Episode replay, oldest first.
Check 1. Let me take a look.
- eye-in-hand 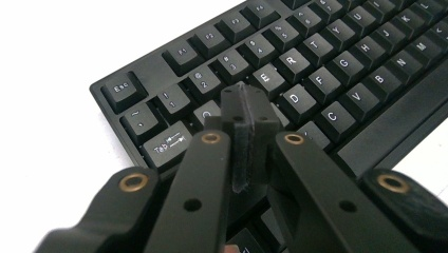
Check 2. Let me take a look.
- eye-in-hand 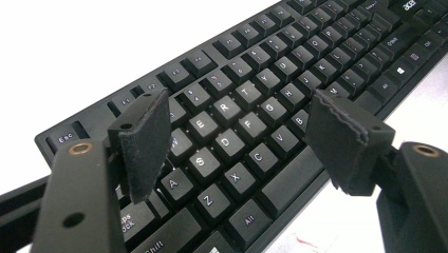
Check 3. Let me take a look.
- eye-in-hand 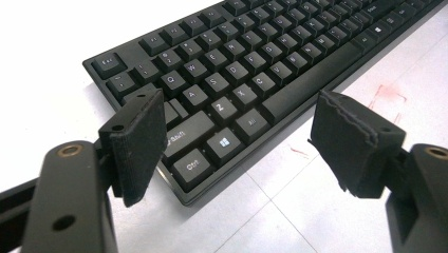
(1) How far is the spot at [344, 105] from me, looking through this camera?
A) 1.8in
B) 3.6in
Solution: B
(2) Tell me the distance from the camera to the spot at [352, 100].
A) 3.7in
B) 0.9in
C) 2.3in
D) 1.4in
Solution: A
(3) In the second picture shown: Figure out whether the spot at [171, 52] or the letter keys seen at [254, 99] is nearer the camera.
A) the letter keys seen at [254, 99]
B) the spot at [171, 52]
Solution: A
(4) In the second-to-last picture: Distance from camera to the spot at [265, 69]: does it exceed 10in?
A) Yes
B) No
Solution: B
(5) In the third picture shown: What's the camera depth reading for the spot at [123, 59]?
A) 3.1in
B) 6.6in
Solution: B
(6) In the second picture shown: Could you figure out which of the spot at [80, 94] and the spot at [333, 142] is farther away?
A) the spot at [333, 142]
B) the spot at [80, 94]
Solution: B
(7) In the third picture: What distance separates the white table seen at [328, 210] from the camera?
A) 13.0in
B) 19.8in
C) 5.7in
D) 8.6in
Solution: C
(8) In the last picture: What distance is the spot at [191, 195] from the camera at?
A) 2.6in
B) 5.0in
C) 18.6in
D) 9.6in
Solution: B
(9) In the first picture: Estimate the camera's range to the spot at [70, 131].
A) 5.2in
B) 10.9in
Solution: A
